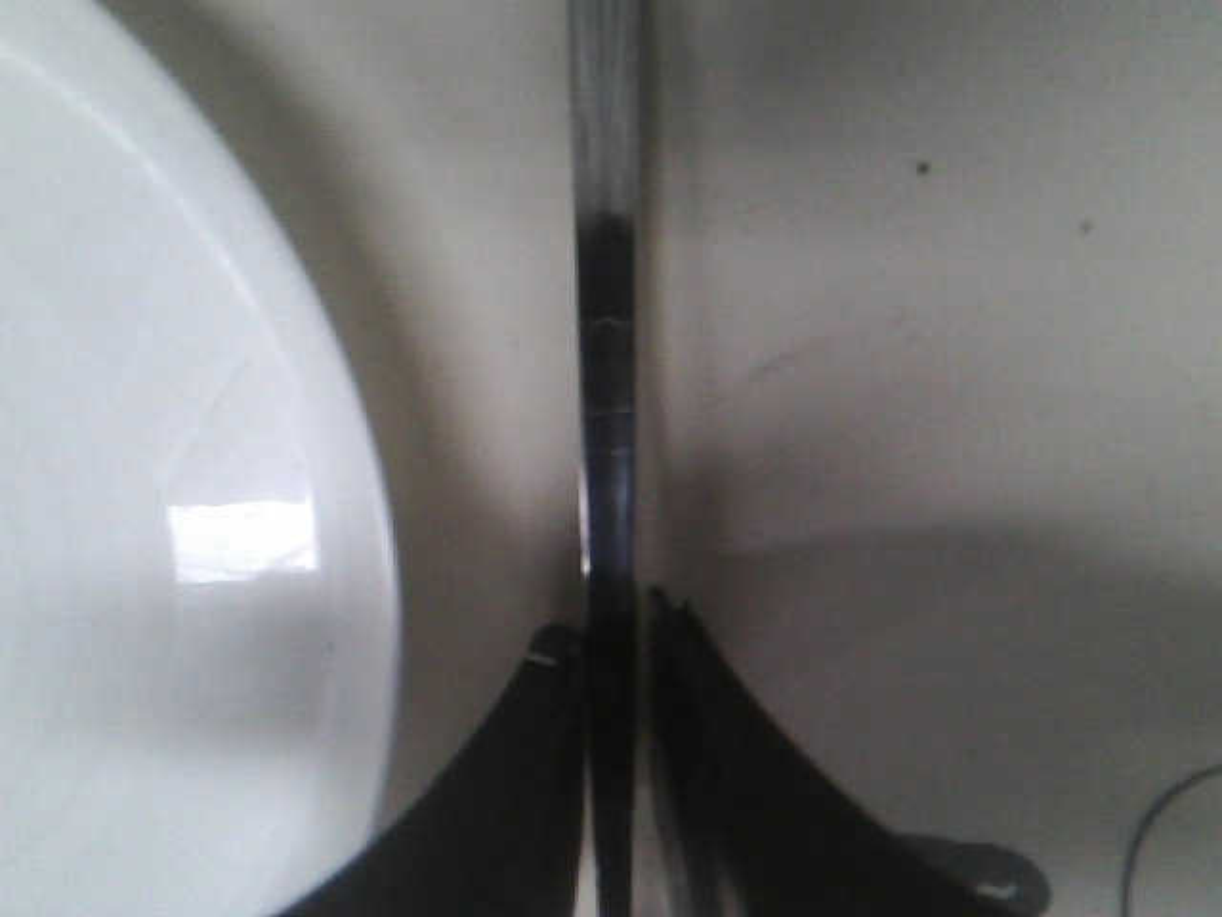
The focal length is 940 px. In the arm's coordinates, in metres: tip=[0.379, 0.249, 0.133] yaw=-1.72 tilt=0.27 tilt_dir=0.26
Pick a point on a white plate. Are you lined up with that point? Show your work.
White plate: pixel (201, 610)
Spot straight below the gripper: (632, 683)
Error right in the image ≈ -0.057 m
Error up in the image ≈ 0.010 m
Image right, in the arm's axes = (cos(yaw), sin(yaw)) = (cos(-1.72), sin(-1.72)) = (-0.149, -0.989)
Image up, in the arm's axes = (-sin(yaw), cos(yaw)) = (0.989, -0.149)
Move = error right × image right + error up × image up = -0.057 × (-0.149, -0.989) + 0.010 × (0.989, -0.149) = (0.018, 0.055) m
Target = tip + move = (0.379, 0.249) + (0.018, 0.055) = (0.397, 0.304) m
Length of the move = √(0.018² + 0.055²) = 0.058 m
Lined up (within 0.02 m)? 0.058 ≥ 0.02, so no
